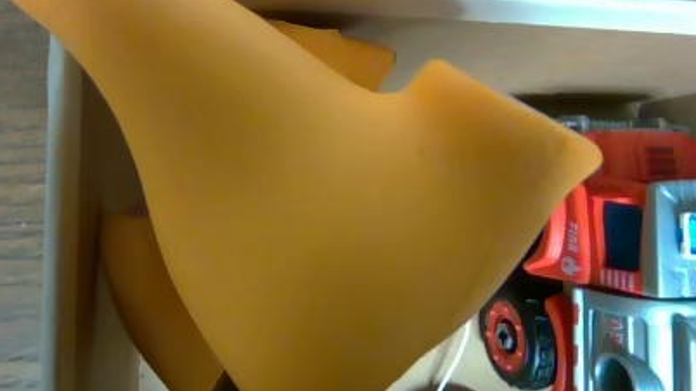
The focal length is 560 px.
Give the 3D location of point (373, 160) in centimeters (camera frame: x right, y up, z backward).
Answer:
(0.3, 0.5, -7.3)

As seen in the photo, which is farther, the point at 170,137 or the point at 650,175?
the point at 650,175

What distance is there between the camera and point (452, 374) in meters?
0.206

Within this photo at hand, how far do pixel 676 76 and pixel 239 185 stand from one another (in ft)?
0.481

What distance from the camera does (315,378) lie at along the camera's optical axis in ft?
0.233

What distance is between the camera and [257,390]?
0.076 m

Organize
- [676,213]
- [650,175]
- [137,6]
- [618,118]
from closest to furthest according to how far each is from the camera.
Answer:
[137,6]
[676,213]
[650,175]
[618,118]

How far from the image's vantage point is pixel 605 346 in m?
0.162

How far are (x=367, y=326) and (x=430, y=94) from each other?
0.104ft

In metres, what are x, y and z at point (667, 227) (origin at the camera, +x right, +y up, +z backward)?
(0.079, -0.008, -0.149)

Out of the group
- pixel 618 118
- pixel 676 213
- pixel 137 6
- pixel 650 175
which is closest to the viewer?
pixel 137 6

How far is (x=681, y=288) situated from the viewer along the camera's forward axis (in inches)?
5.86

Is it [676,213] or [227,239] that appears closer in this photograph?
[227,239]

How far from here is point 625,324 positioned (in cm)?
15.6

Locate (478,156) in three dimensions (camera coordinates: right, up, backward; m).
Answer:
(0.017, 0.005, -0.075)

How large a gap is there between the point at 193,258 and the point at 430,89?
0.128 feet

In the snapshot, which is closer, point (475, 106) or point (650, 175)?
point (475, 106)

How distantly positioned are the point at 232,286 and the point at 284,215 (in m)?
0.011

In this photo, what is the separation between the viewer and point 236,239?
7.2 cm

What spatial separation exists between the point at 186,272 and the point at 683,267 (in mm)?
129

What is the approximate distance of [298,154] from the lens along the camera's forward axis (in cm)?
7.2

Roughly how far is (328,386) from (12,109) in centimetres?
15.4

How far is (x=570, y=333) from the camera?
17.4cm
